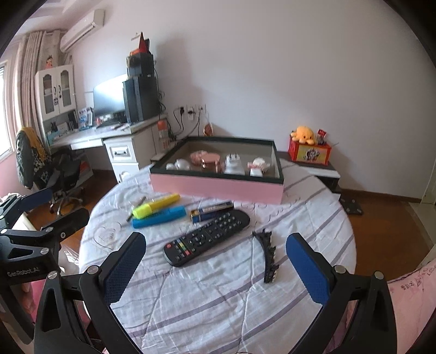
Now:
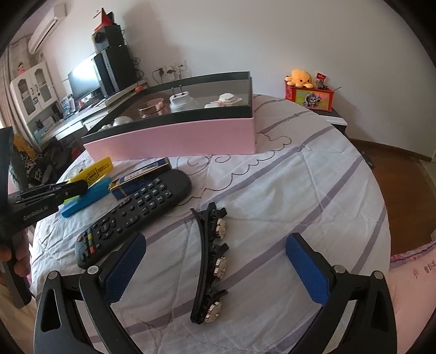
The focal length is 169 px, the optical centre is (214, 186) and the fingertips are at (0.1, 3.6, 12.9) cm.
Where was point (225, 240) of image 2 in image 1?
[273, 246]
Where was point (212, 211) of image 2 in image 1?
[265, 232]
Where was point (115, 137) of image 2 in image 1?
[184, 178]
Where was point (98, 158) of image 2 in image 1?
[160, 188]
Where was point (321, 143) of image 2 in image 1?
[317, 200]
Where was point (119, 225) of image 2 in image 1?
[209, 238]
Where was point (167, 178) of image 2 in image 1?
[234, 213]
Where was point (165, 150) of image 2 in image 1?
[223, 194]
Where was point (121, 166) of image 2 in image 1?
[187, 200]
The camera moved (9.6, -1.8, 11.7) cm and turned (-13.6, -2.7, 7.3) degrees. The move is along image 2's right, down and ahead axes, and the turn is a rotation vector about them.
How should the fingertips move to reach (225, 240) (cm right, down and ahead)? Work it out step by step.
In image 1: (273, 246)
Lens distortion: too large to triangulate
Estimated depth: about 11.8 cm
Right of the camera = (x - centre x) * depth / focal length = (225 - 214) * 11.8 / 169 = 0.8 cm
Down from the camera = (y - centre y) * depth / focal length = (240 - 186) * 11.8 / 169 = 3.8 cm
Offset = (right, down, depth) - fingertips = (0.8, 3.8, 11.8) - (0.1, 3.6, 12.9) = (0.7, 0.2, -1.1) cm
Would the fingertips close on that exact spot? yes
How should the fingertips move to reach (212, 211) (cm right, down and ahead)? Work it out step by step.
In image 1: (265, 232)
Lens distortion: too large to triangulate
Estimated depth: about 13.0 cm
Right of the camera = (x - centre x) * depth / focal length = (212 - 214) * 13.0 / 169 = -0.2 cm
Down from the camera = (y - centre y) * depth / focal length = (211 - 186) * 13.0 / 169 = 1.9 cm
Offset = (right, down, depth) - fingertips = (-0.2, 1.9, 13.0) - (0.1, 3.6, 12.9) = (-0.3, -1.7, 0.1) cm
Would the fingertips close on that exact spot? maybe
